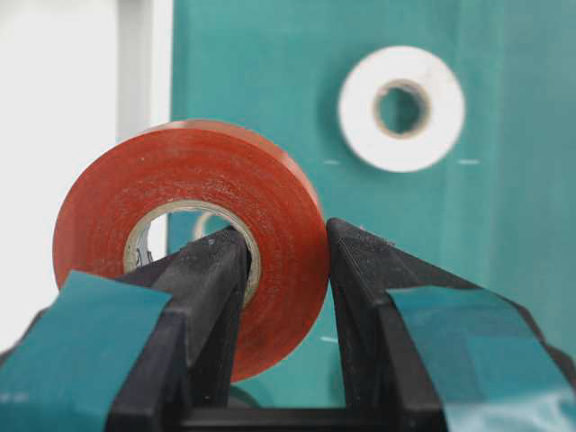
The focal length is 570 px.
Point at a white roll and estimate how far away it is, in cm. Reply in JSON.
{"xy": [410, 69], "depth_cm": 35.3}
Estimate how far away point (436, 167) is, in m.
0.378
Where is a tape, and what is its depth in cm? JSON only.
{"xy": [207, 166], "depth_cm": 13.6}
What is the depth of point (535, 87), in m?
0.377
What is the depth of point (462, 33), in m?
0.371
